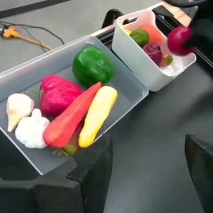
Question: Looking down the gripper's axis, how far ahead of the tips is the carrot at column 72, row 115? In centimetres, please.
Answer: 20.1 cm

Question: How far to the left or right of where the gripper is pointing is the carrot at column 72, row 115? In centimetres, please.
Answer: left by 11.0 cm

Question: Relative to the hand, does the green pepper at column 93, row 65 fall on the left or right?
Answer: left

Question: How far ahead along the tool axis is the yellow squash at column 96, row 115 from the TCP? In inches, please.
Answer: 8.4 in

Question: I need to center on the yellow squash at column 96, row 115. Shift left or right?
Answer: left

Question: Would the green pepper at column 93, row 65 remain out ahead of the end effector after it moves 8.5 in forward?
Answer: yes

